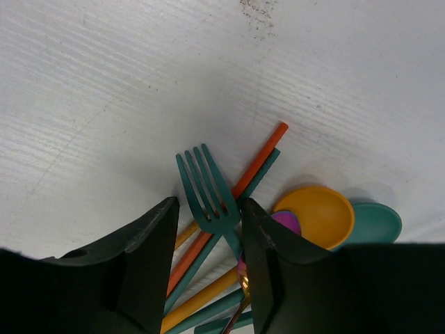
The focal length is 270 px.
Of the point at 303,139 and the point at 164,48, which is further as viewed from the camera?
the point at 303,139

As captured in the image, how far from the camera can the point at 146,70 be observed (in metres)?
0.121

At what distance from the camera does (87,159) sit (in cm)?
13.4

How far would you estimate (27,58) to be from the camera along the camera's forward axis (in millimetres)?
114

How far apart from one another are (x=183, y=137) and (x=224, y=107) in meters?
0.025

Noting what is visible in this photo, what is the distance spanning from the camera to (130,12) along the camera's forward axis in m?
0.111

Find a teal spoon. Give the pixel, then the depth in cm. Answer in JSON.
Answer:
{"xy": [379, 222], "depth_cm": 14.9}

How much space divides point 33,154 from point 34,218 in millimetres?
38

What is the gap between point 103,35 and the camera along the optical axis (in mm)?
113

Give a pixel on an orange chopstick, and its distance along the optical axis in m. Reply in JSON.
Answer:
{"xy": [258, 156], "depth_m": 0.142}

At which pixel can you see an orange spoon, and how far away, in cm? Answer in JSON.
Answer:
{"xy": [316, 212], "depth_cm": 14.6}

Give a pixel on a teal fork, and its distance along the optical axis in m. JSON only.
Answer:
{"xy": [207, 187], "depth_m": 0.141}

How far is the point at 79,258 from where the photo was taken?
0.212ft

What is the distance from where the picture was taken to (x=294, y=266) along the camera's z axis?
4.1 cm

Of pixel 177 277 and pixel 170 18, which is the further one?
pixel 177 277

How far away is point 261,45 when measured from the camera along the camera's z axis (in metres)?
0.121

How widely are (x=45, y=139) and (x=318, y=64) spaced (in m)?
0.134

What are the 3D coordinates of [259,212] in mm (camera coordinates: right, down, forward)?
(17, 18, 114)

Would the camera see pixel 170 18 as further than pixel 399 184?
No

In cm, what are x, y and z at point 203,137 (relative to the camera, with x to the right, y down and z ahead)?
(-0.8, -1.7, 13.6)

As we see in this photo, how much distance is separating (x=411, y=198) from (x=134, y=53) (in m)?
0.176
